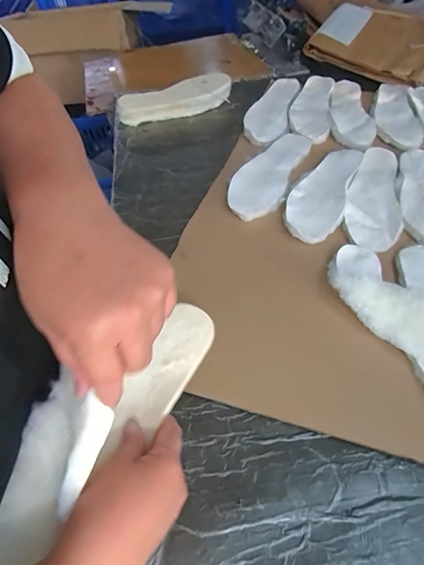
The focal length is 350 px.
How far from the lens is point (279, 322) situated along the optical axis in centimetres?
52.4

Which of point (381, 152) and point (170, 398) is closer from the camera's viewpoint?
point (170, 398)

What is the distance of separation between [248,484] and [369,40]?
1.10m

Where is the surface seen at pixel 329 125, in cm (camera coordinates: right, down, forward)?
(23.8, -31.3, 68.7)

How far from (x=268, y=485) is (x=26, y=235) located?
302 millimetres

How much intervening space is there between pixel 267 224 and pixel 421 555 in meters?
0.43

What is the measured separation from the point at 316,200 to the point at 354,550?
45.0 centimetres

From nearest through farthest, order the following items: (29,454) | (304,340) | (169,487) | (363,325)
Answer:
1. (169,487)
2. (29,454)
3. (363,325)
4. (304,340)

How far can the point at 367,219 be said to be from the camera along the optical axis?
52.2 cm

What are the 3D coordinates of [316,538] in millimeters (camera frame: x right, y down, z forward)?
(94, 228, 307)

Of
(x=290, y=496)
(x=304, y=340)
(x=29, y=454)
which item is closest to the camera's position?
(x=29, y=454)

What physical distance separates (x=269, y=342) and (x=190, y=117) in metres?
0.54

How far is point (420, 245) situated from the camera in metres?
0.49

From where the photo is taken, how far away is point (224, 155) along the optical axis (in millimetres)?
704

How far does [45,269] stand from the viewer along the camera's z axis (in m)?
0.21

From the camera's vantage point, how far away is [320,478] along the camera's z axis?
1.103ft

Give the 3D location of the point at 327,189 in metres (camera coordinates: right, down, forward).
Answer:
(0.194, -0.154, 0.571)

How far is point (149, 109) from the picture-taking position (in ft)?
2.56

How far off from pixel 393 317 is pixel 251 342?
22.8 centimetres

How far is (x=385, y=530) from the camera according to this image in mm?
305

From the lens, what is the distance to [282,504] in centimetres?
32.4

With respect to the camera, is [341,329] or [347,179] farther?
[347,179]
